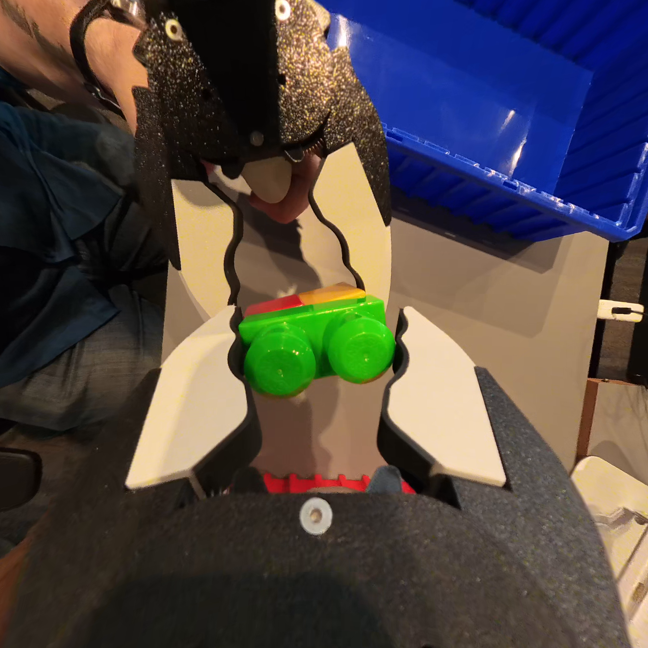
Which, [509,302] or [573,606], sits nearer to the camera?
[573,606]

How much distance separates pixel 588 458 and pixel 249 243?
22.36 inches

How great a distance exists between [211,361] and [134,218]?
49.9 cm

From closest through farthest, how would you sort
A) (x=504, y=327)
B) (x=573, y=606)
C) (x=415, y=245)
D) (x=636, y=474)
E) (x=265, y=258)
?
(x=573, y=606) < (x=265, y=258) < (x=415, y=245) < (x=504, y=327) < (x=636, y=474)

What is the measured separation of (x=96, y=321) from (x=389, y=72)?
1.825 ft

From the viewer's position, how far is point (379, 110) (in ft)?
1.083

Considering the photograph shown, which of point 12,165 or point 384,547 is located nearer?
point 384,547

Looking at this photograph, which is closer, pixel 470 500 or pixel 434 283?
pixel 470 500

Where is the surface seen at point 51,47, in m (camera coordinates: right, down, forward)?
(-0.203, -0.205, 0.202)

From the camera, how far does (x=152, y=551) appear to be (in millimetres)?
45

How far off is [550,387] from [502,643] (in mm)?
466

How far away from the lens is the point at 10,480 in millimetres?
335

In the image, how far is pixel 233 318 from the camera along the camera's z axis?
0.113 metres

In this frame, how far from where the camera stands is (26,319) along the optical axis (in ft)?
1.263

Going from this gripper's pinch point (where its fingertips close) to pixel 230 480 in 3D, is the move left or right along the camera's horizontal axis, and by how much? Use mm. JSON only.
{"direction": "left", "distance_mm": 22}

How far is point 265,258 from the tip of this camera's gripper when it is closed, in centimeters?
20.8

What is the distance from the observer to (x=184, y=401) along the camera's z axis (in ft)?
0.252

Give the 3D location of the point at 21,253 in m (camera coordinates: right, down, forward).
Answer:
(-0.390, -0.091, 0.350)

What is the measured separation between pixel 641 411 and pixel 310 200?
0.594m

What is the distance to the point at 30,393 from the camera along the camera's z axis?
0.400 meters

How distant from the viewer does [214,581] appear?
0.042 metres

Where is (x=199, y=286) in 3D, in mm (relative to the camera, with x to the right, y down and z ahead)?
(-62, -19, 135)

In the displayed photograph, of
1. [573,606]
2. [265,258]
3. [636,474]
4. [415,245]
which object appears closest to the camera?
[573,606]

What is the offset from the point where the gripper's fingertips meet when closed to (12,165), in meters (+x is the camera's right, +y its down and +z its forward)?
(-0.403, -0.197, 0.209)

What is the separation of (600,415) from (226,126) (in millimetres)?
579

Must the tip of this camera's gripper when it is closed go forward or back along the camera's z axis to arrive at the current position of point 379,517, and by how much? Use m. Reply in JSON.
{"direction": "back", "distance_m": 0.095}

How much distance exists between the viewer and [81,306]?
43.4cm
